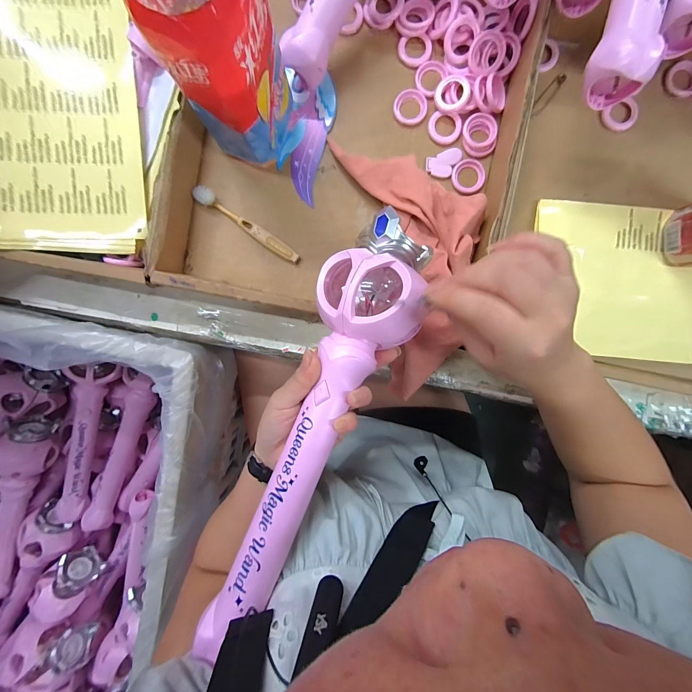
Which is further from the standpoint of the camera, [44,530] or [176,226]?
[44,530]

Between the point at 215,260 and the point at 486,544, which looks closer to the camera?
the point at 486,544

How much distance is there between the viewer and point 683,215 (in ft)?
1.077

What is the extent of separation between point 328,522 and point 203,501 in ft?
0.941

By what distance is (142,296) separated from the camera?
0.372m

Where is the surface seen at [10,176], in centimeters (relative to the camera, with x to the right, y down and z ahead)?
(-33.7, -17.0, 30.5)

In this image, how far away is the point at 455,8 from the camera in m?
0.315

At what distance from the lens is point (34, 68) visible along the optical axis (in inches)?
11.90

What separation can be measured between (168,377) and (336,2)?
415mm

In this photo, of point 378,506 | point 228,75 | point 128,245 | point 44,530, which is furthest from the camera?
point 44,530

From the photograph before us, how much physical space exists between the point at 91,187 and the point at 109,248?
0.061 m

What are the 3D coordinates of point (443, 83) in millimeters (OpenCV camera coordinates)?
(108, -290, 336)

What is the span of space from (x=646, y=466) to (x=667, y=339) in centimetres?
18.3

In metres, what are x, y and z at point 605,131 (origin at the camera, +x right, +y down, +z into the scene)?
(0.291, -0.241, 0.342)

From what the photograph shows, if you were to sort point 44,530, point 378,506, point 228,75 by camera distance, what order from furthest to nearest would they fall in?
point 44,530 > point 378,506 > point 228,75

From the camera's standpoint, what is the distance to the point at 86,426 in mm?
557

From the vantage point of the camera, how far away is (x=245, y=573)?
8.98 inches

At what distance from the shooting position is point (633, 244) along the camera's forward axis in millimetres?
350

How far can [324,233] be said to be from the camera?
360 mm

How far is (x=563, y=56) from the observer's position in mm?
343

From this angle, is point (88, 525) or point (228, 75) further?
point (88, 525)

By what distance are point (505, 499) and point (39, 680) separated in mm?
792

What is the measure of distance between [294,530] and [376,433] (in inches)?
8.51
